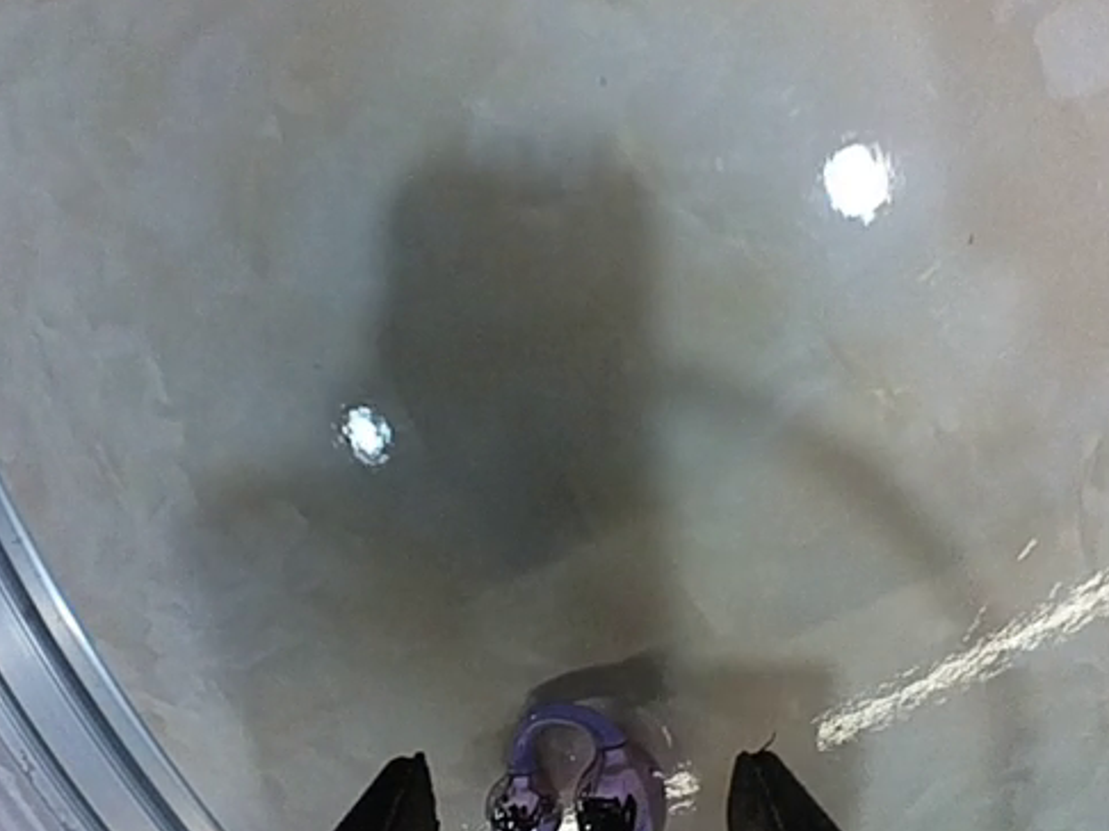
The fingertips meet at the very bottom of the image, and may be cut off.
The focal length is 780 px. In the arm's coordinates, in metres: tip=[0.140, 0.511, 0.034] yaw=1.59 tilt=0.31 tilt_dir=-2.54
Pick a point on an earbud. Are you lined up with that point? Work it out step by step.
Earbud: pixel (621, 788)
Going straight down, the gripper lands at: (601, 715)
Gap right in the picture ≈ 0.005 m
Gap up in the picture ≈ -0.005 m
Picture right, in the arm's axes = (cos(yaw), sin(yaw)) = (cos(1.59), sin(1.59)) = (-0.019, 1.000)
Picture up, in the arm's axes = (-sin(yaw), cos(yaw)) = (-1.000, -0.019)
Move = gap right × picture right + gap up × picture up = 0.005 × (-0.019, 1.000) + (-0.005) × (-1.000, -0.019) = (0.005, 0.005) m
Target = tip + move = (0.140, 0.511) + (0.005, 0.005) = (0.145, 0.516) m
Distance to move = √(0.005² + 0.005²) = 0.007 m
Lined up (within 0.02 m)? 0.007 < 0.02, so yes
